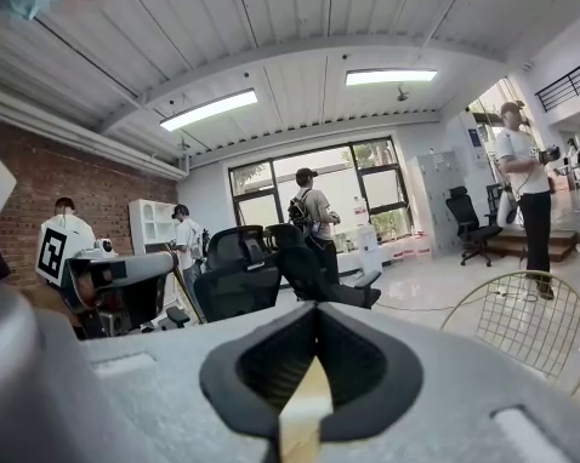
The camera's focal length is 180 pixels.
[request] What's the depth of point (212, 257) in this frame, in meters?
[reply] 0.850 m
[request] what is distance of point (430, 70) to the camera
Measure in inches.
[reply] 51.8 in
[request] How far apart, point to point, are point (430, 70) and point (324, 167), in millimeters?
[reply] 2553 mm
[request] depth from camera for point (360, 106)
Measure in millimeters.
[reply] 2707 mm
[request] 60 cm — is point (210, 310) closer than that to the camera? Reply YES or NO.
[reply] NO
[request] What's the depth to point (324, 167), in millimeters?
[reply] 3623 mm
